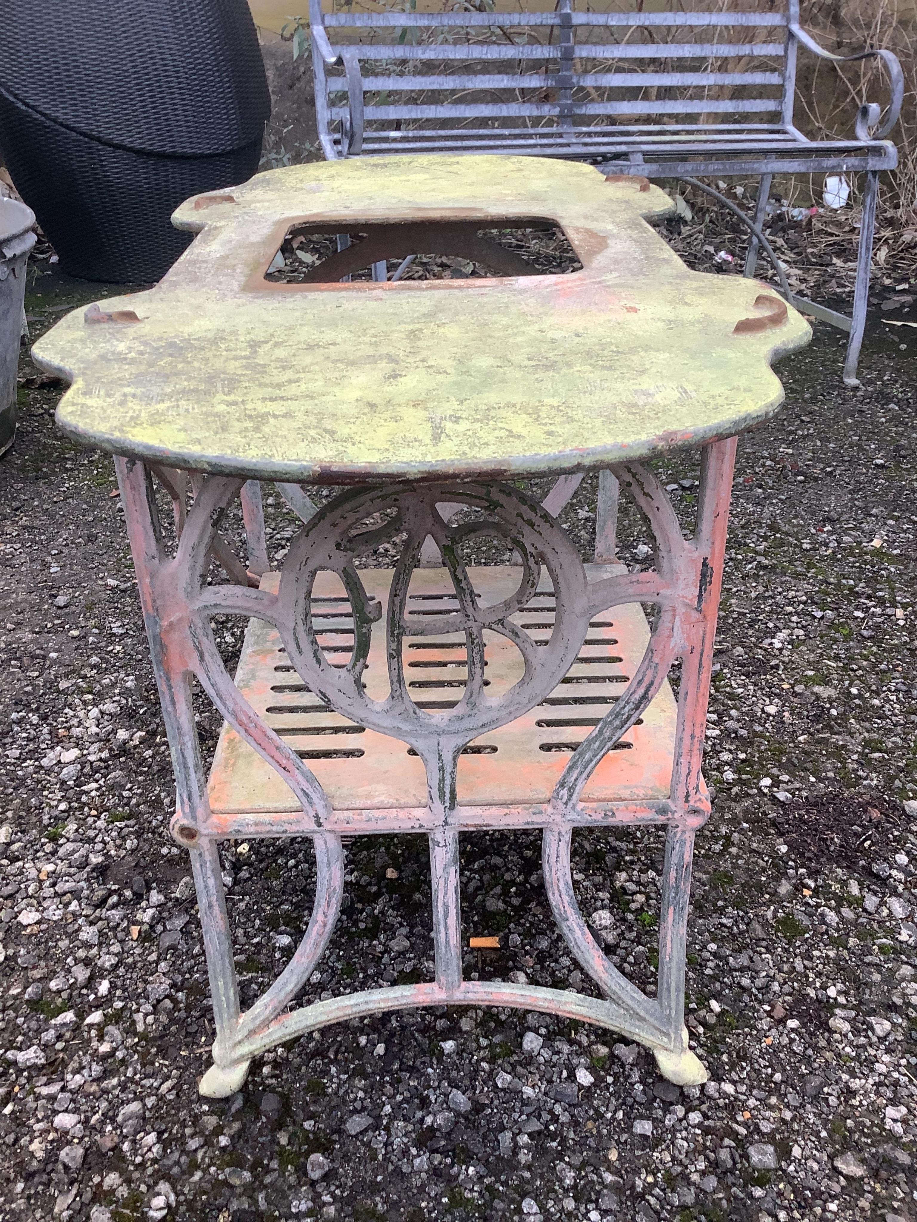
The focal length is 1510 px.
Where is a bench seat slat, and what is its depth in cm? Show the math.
Pixel: (621, 146)
Opposite edges: (368, 134), (882, 149)
Apparent size = √((882 − 368)² + (149 − 134)²) = 514 px
Physical size ≈ 98.8 cm
Depth = focal length × physical size ÷ apparent size = 1510 × 98.8 ÷ 514 = 290.2 cm
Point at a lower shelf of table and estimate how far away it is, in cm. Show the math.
Pixel: (435, 682)
Opposite edges: (219, 741), (674, 708)
Apparent size = √((674 − 219)² + (741 − 708)²) = 456 px
Physical size ≈ 47.3 cm
Depth = focal length × physical size ÷ apparent size = 1510 × 47.3 ÷ 456 = 156.6 cm
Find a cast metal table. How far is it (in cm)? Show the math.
Pixel: (430, 501)
Opposite edges: (401, 164), (460, 1000)
Apparent size = √((460 − 401)² + (1000 − 164)²) = 838 px
Physical size ≈ 78.4 cm
Depth = focal length × physical size ÷ apparent size = 1510 × 78.4 ÷ 838 = 141.3 cm
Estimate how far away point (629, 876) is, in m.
1.824
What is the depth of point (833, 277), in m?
3.651
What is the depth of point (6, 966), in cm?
173.2
